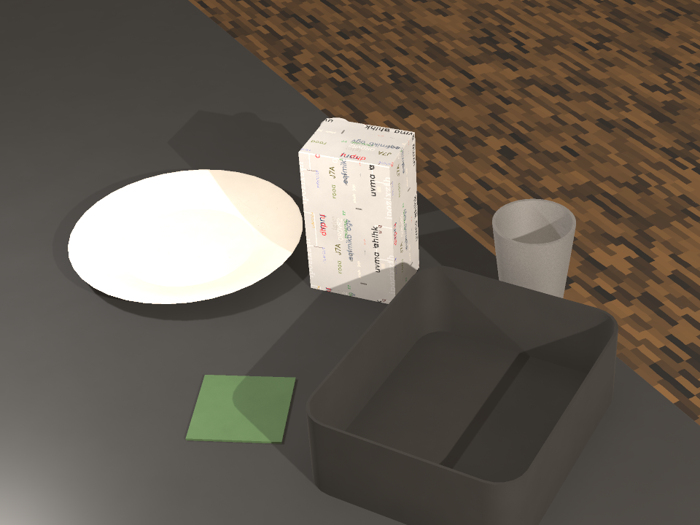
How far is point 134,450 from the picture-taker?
1191 mm

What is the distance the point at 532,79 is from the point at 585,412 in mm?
2077

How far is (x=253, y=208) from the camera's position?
147.7cm

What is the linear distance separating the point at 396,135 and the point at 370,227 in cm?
9.1

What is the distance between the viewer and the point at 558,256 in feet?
4.04

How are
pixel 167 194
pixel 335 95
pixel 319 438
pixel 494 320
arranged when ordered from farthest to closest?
pixel 335 95 → pixel 167 194 → pixel 494 320 → pixel 319 438

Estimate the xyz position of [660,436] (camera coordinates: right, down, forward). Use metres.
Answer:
(0.269, 0.150, 1.168)

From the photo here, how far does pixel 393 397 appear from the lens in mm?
1224

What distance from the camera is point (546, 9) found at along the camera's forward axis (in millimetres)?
3411

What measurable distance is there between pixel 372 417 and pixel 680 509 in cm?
27.8

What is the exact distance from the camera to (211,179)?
1514 mm

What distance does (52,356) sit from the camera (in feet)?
4.28

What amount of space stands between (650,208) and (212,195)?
1.39 meters

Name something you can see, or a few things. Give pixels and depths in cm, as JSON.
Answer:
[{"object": "plate", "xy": [185, 236], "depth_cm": 145.0}, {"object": "box", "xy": [360, 209], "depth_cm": 128.4}]

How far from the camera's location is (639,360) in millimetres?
2301

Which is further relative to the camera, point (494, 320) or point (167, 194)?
point (167, 194)

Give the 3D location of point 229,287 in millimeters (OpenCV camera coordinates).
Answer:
(-121, 25, 1349)

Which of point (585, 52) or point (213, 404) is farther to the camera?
point (585, 52)
